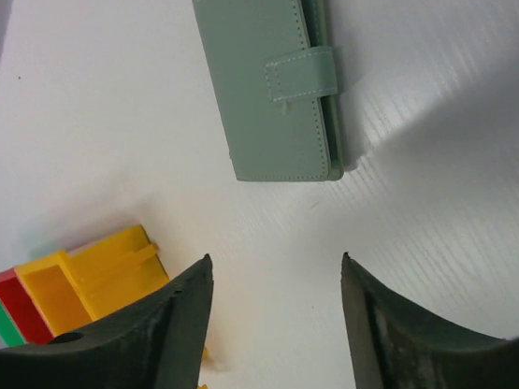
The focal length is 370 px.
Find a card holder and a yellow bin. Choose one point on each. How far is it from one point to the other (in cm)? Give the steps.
Card holder: at (265, 38), depth ≈ 18.0 cm
Yellow bin: at (81, 285), depth ≈ 28.5 cm
Difference across the image ≈ 20.7 cm
Depth difference = 28.5 - 18.0 = 10.5 cm
Straight-line distance = √(difference across the image² + depth difference²) = √(20.7² + 10.5²) = 23.2 cm
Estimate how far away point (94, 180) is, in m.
0.358
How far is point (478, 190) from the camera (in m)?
0.173
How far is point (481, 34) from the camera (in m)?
0.148
